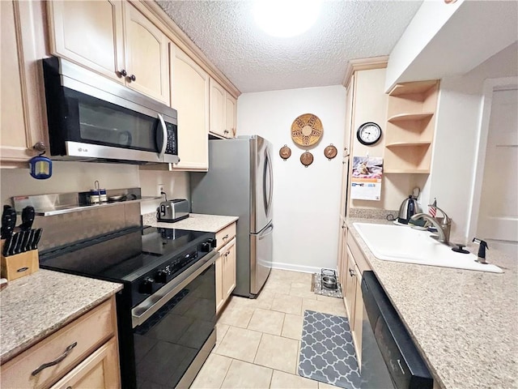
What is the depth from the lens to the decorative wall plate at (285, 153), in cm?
279.3
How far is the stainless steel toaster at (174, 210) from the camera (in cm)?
188.8
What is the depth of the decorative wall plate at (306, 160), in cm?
272.7
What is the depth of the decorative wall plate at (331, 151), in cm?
264.6
